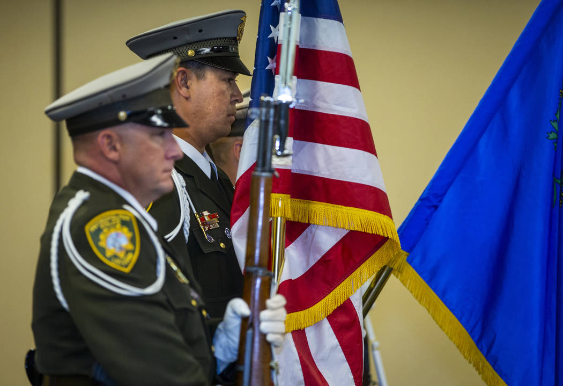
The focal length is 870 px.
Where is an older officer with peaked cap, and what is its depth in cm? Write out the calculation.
Pixel: (205, 127)
Opposite edges: (198, 17), (212, 314)
Apparent size = sqrt((212 - 198)**2 + (314 - 17)**2) = 297 px
True size ~ 72.0 cm
Distance from the camera = focal length * true size / apparent size = 870 * 72.0 / 297 = 210.9 cm
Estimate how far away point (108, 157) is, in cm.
143.6
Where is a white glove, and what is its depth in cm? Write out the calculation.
Pixel: (233, 327)
Opposite edges: (215, 347), (284, 305)
Apparent size = sqrt((284 - 215)**2 + (347 - 305)**2) = 81 px
True size ~ 14.1 cm
Distance from the camera = focal length * true size / apparent size = 870 * 14.1 / 81 = 151.4 cm
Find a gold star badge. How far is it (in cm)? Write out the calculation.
Pixel: (115, 238)
Opposite edges: (103, 212), (130, 271)
Apparent size = sqrt((130 - 103)**2 + (271 - 212)**2) = 65 px
True size ~ 10.3 cm
Distance from the camera = focal length * true size / apparent size = 870 * 10.3 / 65 = 137.9 cm
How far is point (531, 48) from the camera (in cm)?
225.3
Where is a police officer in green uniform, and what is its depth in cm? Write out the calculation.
Pixel: (124, 252)
Opposite edges: (109, 74), (138, 385)
Apparent size = sqrt((138 - 109)**2 + (385 - 74)**2) = 312 px
True size ~ 50.9 cm
Distance from the camera = focal length * true size / apparent size = 870 * 50.9 / 312 = 141.9 cm
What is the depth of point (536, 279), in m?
2.153
